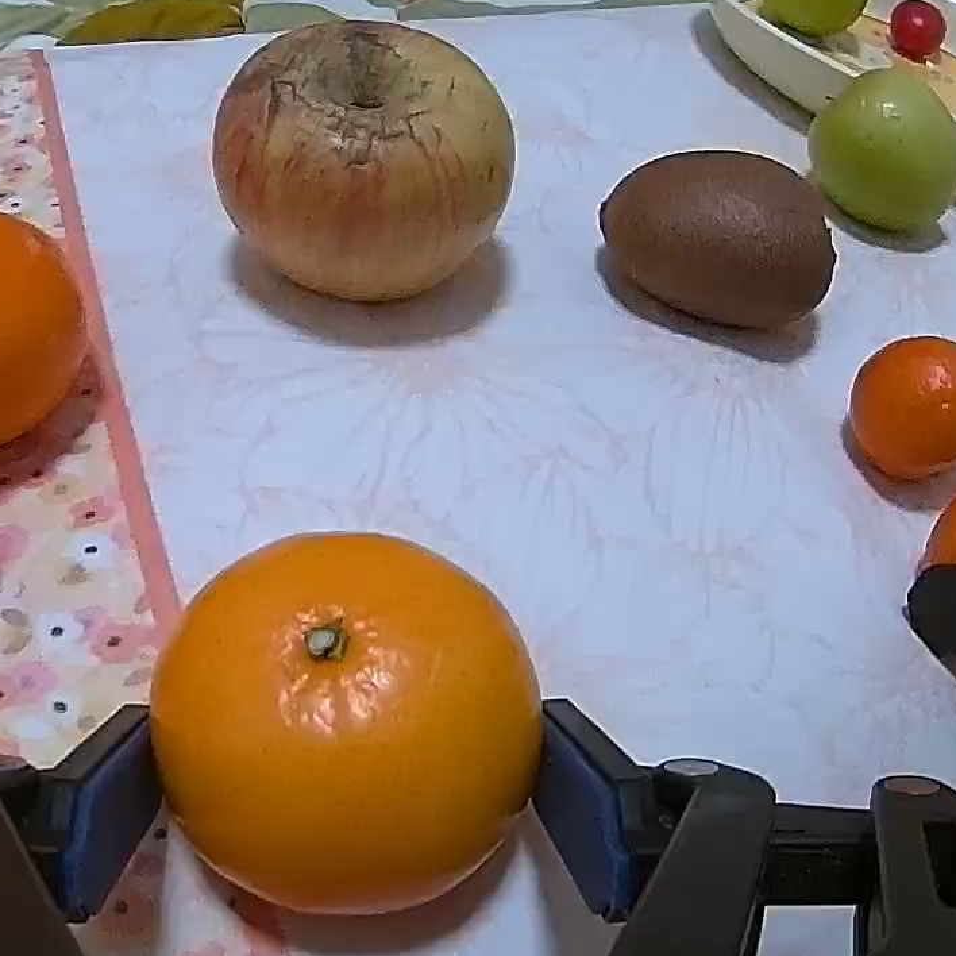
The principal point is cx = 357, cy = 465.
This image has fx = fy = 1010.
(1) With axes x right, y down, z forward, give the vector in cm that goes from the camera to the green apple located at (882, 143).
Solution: (17.1, -11.3, 27.5)
